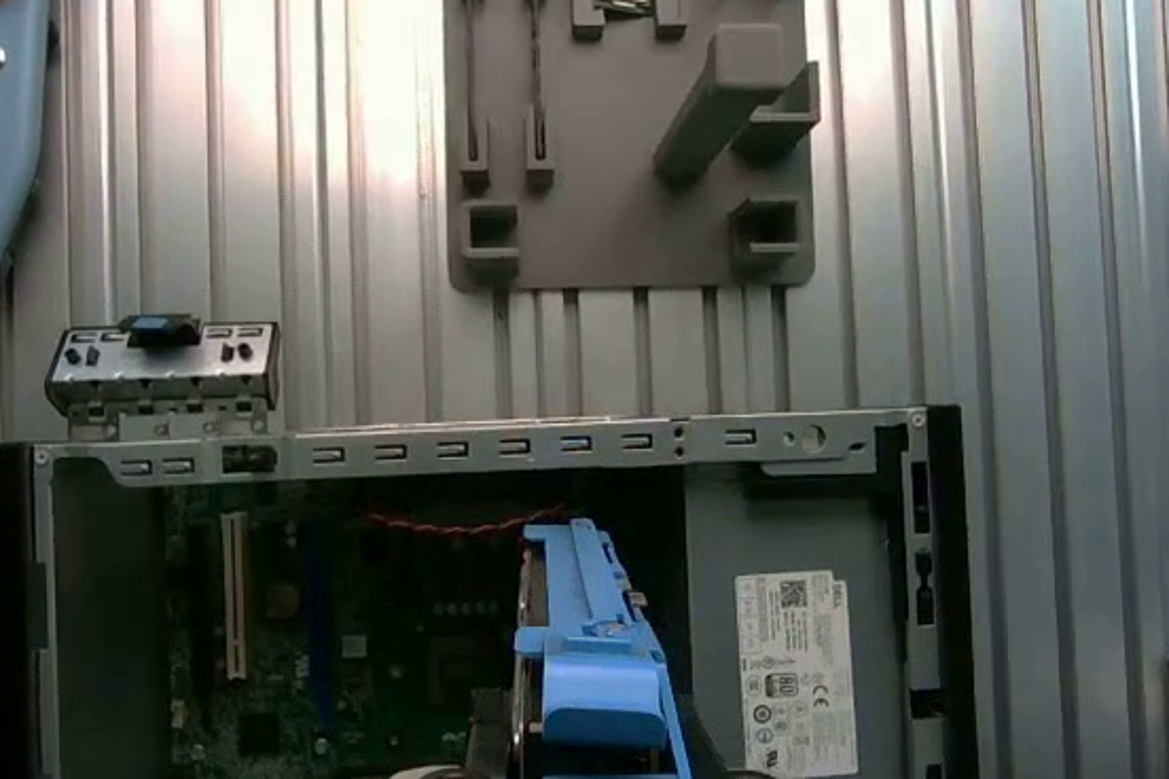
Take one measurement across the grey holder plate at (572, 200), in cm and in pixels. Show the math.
True size: about 20.0 cm
Opposite edges: (450, 94), (818, 89)
Size in the image = sqrt((818 - 450)^2 + (94 - 89)^2) = 368 px
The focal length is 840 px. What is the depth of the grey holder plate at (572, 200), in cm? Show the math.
Distance = focal length * true size / size in the image = 840 * 20.0 / 368 = 45.7 cm
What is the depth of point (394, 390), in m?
0.47
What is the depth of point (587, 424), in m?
0.30
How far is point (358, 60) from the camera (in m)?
0.48
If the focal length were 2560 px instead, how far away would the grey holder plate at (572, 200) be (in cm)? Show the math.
Distance = focal length * true size / size in the image = 2560 * 20.0 / 368 = 139.1 cm
